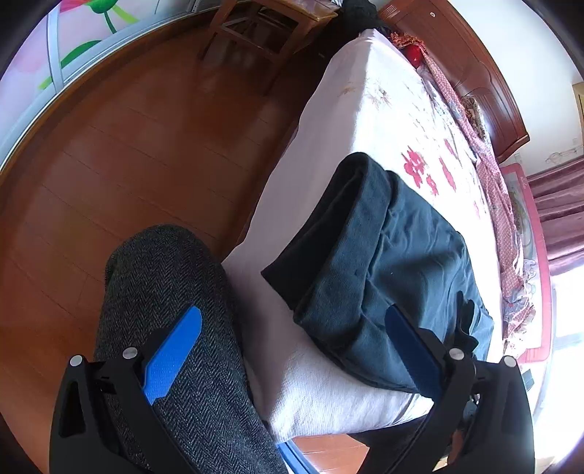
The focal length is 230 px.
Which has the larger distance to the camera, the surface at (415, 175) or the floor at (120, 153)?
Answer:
The floor at (120, 153)
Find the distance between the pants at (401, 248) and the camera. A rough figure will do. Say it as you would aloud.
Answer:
One hundred eighty-five millimetres
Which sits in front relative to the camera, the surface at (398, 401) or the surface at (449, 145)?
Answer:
The surface at (398, 401)
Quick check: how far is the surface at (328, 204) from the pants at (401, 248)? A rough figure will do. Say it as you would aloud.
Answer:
Eighty-three millimetres
